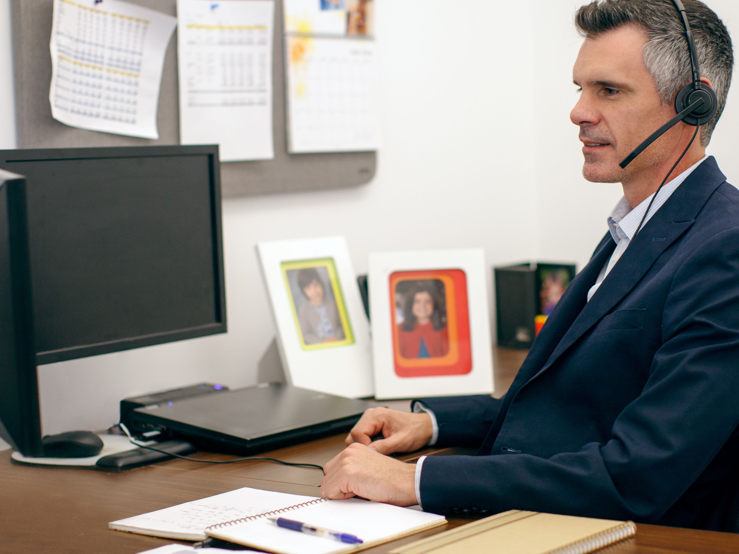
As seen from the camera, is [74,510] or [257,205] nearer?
[74,510]

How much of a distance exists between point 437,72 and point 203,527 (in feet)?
5.15

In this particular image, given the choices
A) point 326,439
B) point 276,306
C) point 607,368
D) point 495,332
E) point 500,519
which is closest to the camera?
point 500,519

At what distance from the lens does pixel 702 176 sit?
4.23ft

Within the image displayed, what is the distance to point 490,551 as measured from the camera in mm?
901

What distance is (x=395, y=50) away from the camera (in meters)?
2.24

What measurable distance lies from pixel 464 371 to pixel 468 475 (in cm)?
86

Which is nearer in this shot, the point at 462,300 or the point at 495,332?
the point at 462,300

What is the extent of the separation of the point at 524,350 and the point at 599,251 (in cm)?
86

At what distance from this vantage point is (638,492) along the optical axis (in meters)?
1.06

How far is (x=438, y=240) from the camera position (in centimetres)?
239

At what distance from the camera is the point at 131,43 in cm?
173

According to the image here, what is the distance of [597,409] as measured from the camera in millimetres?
1240

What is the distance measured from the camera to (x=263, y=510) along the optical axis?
112cm

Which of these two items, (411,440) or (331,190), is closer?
(411,440)

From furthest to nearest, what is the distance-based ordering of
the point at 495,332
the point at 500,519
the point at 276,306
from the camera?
1. the point at 495,332
2. the point at 276,306
3. the point at 500,519

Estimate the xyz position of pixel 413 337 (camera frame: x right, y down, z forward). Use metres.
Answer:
(0.10, 0.13, 1.94)

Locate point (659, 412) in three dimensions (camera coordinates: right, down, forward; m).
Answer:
(0.34, 0.16, 1.06)

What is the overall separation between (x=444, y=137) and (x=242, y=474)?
1.28 metres

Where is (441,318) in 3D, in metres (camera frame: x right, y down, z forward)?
(0.16, 0.09, 1.97)

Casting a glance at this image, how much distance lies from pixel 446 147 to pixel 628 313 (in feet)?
4.08

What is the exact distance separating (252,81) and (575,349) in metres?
0.99

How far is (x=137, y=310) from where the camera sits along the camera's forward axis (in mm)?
1575
